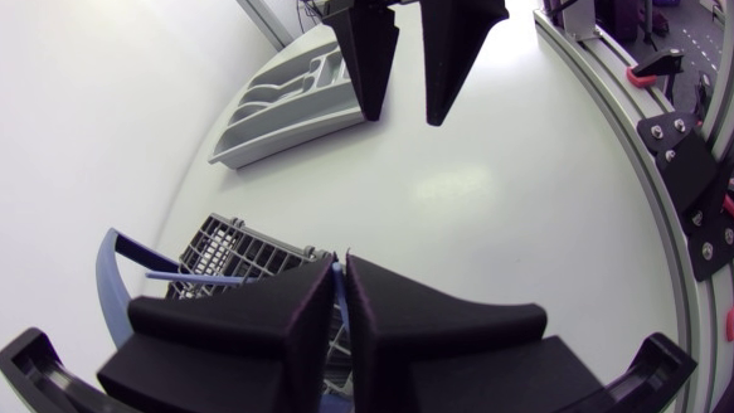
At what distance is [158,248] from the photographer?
55.2 centimetres

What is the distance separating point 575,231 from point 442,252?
0.430 ft

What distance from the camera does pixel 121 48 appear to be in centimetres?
48.2

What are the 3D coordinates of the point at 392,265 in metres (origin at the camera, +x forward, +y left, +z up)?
(0.280, -0.025, -0.058)

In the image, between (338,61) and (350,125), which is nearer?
(350,125)

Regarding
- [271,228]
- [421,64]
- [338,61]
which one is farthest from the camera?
[338,61]

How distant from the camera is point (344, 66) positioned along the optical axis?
0.458 metres

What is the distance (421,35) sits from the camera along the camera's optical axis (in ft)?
1.624

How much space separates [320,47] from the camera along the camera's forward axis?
0.552 meters

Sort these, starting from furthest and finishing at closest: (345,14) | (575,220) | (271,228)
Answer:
(271,228)
(575,220)
(345,14)

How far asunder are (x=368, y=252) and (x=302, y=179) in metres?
0.172

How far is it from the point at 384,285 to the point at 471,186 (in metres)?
0.240

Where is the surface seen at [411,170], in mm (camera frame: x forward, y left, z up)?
(330, -52, 41)

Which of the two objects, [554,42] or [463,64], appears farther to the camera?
[554,42]

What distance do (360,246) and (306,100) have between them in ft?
0.942

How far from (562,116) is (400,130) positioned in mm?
212

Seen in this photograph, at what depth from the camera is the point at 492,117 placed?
0.310 meters

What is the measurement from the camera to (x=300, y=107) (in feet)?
1.544

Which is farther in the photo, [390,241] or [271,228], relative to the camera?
[271,228]

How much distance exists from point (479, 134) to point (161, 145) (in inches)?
30.15

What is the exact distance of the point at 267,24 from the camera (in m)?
0.786

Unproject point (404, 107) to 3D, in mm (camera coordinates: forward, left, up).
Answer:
(391, -56, 141)

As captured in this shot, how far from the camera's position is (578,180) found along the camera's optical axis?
22.4 centimetres
